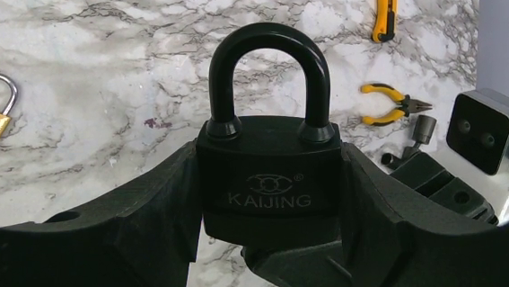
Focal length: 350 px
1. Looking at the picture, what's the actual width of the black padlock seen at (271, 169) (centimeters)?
~5.2 centimeters
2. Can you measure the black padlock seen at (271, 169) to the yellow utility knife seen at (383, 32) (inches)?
~16.0 inches
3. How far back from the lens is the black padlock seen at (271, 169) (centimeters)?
~12.2 centimeters
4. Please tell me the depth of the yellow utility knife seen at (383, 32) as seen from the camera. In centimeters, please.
~48.3 centimeters
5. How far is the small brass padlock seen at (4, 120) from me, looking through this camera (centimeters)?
~25.8 centimeters
